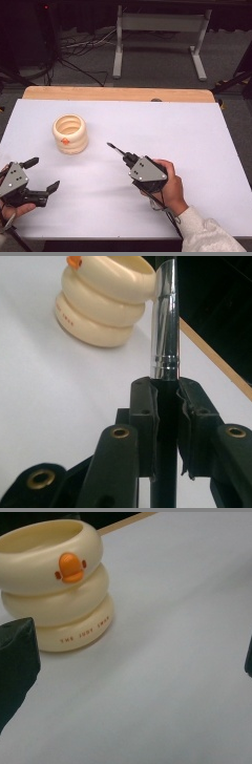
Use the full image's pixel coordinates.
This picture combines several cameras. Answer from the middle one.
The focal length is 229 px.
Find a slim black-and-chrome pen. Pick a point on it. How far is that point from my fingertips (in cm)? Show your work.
Where the fingertips would meet: at (161, 395), depth ~ 11.2 cm
Slim black-and-chrome pen: at (164, 323), depth ~ 10.2 cm
Forward = object depth - fingertip depth = 10.2 - 11.2 = -1.0 cm
Right of the fingertips ~ 0.0 cm
Down from the fingertips ~ -3.2 cm
Distance = sqrt(forward**2 + right**2 + down**2) = sqrt((-1.0)**2 + 0.0**2 + (-3.2)**2) = 3.4 cm
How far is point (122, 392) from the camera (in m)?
0.253
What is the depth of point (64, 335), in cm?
26.9
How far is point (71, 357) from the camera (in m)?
0.250
